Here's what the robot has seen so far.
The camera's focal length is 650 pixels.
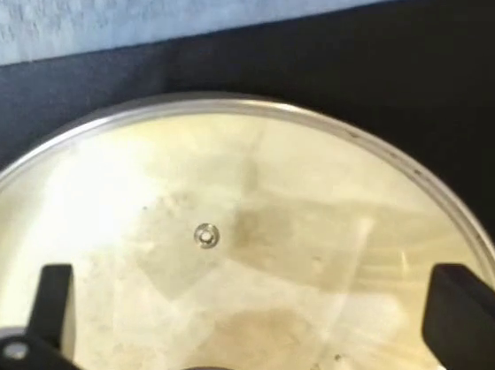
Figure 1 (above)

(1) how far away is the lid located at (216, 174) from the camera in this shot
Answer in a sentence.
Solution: It's about 330 millimetres away.
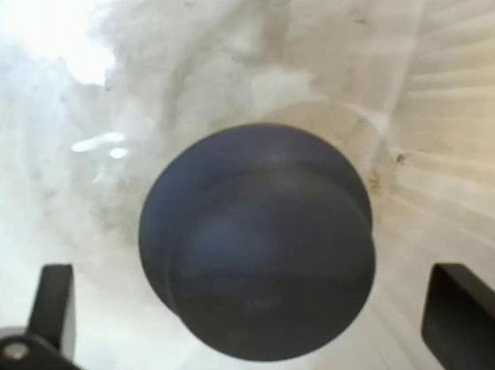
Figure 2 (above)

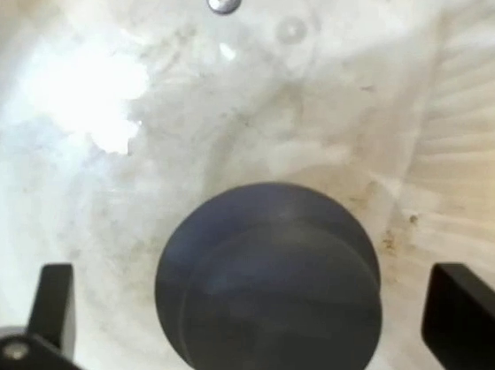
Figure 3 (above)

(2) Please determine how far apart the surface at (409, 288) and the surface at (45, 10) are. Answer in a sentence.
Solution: I'd say 202 millimetres.
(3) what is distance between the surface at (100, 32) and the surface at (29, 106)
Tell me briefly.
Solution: Just about 42 millimetres.
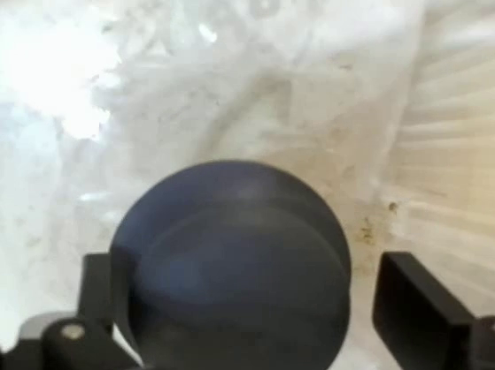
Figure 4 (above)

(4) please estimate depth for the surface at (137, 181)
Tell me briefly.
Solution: Around 266 millimetres.
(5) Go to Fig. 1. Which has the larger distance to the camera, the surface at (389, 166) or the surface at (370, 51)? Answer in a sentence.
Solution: The surface at (370, 51) is the farther one.
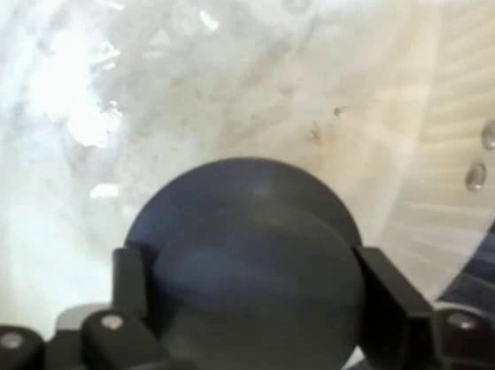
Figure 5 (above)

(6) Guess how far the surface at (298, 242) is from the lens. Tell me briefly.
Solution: 156 millimetres or so.
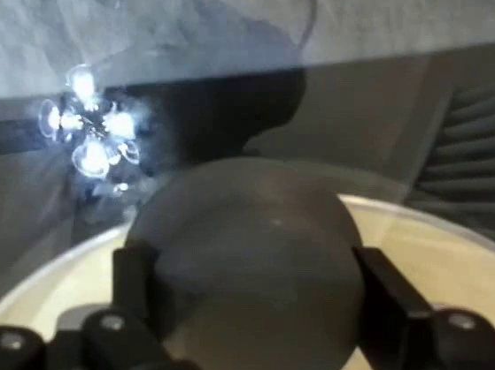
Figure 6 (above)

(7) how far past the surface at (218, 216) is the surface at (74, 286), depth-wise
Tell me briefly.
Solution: Approximately 42 millimetres.
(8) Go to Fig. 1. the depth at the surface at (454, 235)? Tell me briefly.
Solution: Around 291 millimetres.
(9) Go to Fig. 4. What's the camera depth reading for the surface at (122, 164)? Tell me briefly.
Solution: Somewhere near 263 millimetres.
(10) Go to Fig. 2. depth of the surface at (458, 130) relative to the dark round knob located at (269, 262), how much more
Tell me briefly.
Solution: Estimated 127 millimetres.
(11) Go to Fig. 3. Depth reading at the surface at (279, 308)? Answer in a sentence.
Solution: It's 172 millimetres away.
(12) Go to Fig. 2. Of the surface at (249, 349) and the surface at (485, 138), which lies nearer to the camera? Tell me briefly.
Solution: The surface at (249, 349), I think.
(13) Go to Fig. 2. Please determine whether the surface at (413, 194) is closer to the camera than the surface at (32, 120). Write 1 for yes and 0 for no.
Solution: 0
